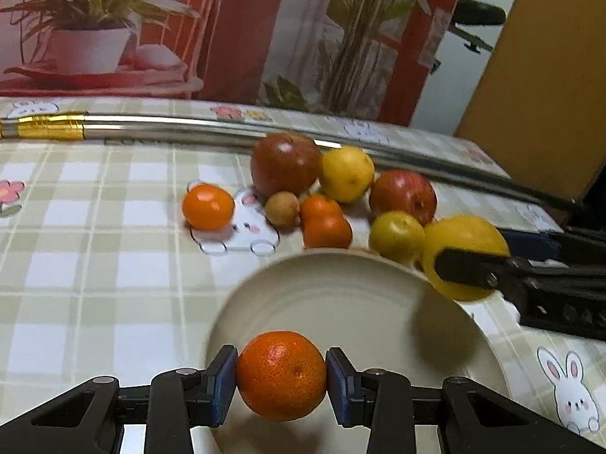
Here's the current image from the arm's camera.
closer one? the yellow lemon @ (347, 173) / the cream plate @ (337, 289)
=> The nearer one is the cream plate.
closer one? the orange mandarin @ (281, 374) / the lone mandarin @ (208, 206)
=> The nearer one is the orange mandarin.
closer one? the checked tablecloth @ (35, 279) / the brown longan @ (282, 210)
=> The nearer one is the checked tablecloth.
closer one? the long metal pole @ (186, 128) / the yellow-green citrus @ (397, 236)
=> The nearer one is the yellow-green citrus.
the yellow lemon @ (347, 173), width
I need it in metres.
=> 0.048 m, roughly.
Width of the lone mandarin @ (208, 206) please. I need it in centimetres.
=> Close to 3.8 cm.
